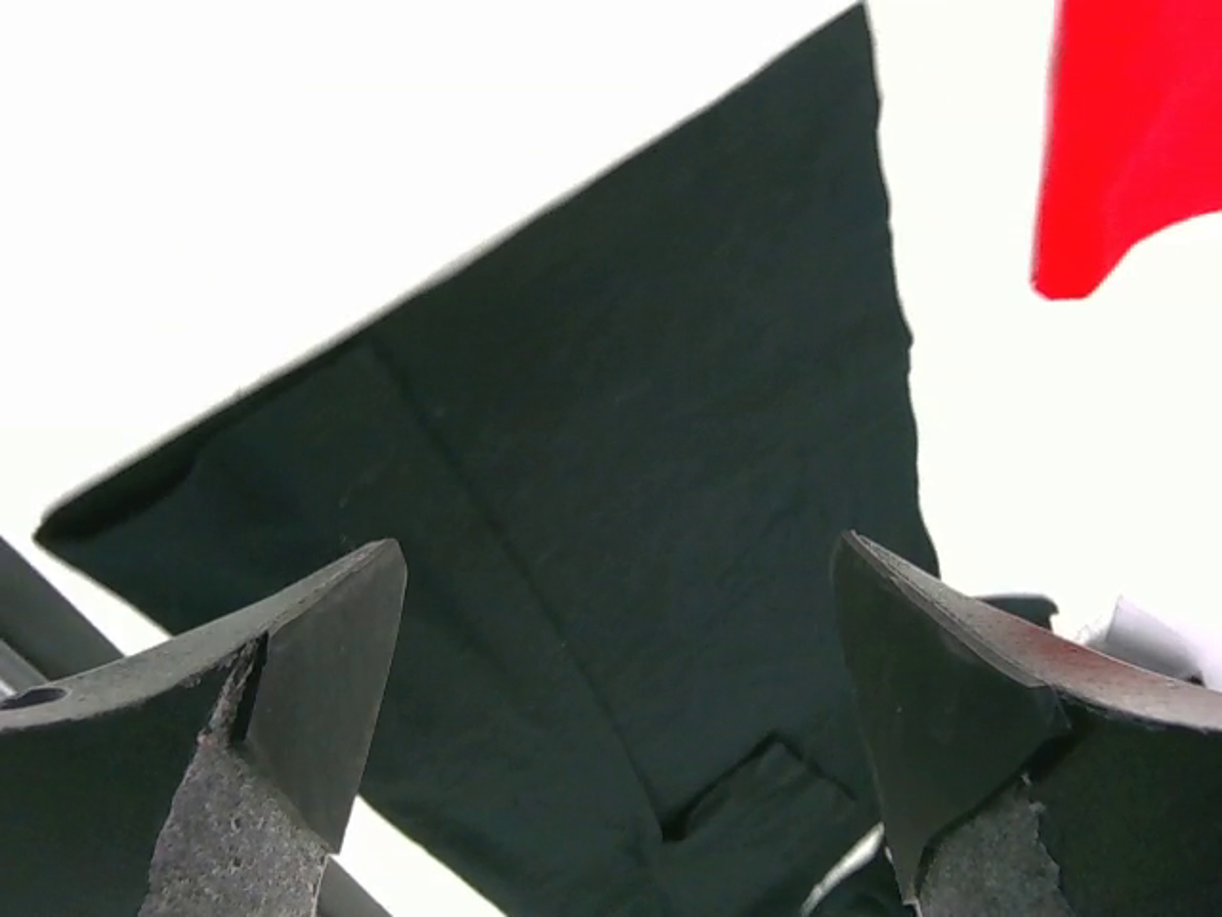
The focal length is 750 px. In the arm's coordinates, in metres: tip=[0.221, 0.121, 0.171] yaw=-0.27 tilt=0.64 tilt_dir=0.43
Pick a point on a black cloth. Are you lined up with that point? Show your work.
Black cloth: pixel (617, 438)
Where the gripper would land if lowered vertically: (395, 333)
Offset right in the picture ~ 0.095 m
Offset up in the picture ~ -0.068 m
Picture right, in the arm's axes = (cos(yaw), sin(yaw)) = (cos(-0.27), sin(-0.27)) = (0.964, -0.267)
Picture up, in the arm's axes = (-sin(yaw), cos(yaw)) = (0.267, 0.964)
Move = offset right * picture right + offset up * picture up = 0.095 * (0.964, -0.267) + (-0.068) * (0.267, 0.964) = (0.073, -0.091) m
New position = tip + move = (0.221, 0.121) + (0.073, -0.091) = (0.294, 0.030) m
Distance to move = sqrt(0.073**2 + (-0.091)**2) = 0.117 m
Lined up (within 0.02 m)? 0.117 >= 0.02, so no
